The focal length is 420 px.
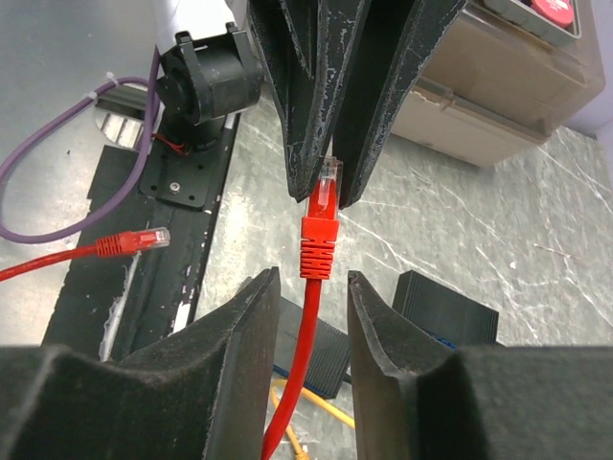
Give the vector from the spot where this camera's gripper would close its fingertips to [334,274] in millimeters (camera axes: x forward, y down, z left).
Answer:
(350, 35, -32)

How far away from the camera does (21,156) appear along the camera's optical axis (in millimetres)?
425

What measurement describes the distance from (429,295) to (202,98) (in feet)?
1.12

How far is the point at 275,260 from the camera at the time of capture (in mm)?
482

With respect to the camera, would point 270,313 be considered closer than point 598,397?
No

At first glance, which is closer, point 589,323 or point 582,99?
point 582,99

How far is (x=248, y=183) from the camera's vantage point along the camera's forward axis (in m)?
0.50

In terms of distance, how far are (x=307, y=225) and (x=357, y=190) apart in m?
0.02

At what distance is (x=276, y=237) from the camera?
0.49m

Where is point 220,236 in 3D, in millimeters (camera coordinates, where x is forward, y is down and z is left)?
(470, 7, 95)

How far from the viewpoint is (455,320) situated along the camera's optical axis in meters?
0.51

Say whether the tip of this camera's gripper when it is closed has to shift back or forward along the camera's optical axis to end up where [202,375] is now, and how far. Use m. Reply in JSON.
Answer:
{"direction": "back", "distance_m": 0.087}

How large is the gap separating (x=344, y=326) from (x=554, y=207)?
454 millimetres

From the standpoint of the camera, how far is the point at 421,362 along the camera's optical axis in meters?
0.07

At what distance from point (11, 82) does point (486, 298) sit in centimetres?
62.5

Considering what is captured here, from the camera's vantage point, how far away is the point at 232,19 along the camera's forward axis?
14.80 inches

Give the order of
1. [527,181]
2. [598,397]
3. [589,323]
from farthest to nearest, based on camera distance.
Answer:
1. [527,181]
2. [589,323]
3. [598,397]

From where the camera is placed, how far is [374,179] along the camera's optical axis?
1.876ft

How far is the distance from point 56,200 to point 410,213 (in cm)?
42.1

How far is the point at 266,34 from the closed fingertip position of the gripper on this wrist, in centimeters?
9.3

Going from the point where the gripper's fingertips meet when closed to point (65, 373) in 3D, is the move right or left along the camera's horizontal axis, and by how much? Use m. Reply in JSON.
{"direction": "left", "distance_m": 0.022}

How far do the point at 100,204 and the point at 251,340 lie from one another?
39.3 centimetres

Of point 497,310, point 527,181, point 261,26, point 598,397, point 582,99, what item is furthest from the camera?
point 527,181

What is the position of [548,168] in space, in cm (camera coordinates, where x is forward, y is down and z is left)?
(71.6, -11.0, -43.2)

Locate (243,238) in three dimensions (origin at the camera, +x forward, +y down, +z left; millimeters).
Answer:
(478, 9, 71)

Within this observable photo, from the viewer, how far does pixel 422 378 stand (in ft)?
0.13
